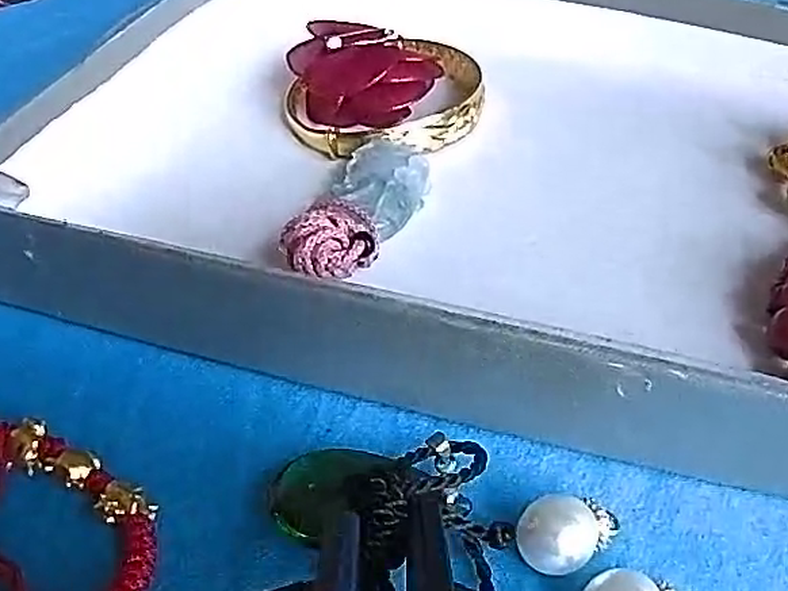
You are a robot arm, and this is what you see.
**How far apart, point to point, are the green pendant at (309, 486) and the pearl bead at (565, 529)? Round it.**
5 cm

